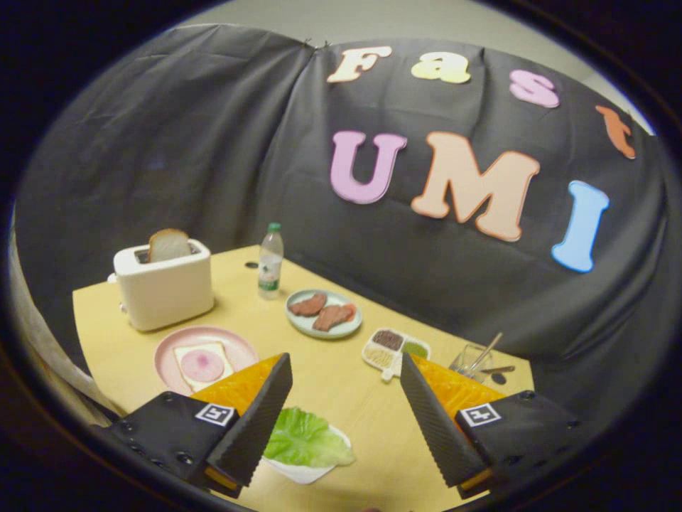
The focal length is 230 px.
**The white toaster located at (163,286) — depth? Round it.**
14 in

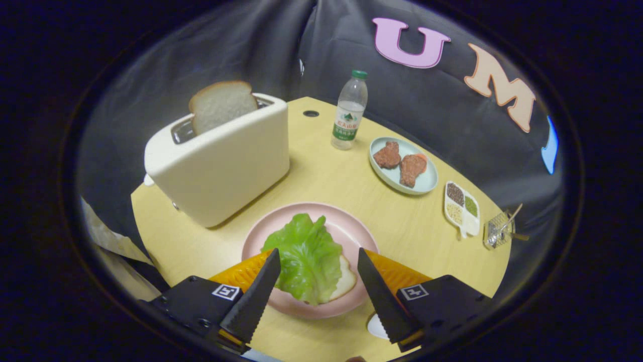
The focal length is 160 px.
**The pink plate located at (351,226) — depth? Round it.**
10 in

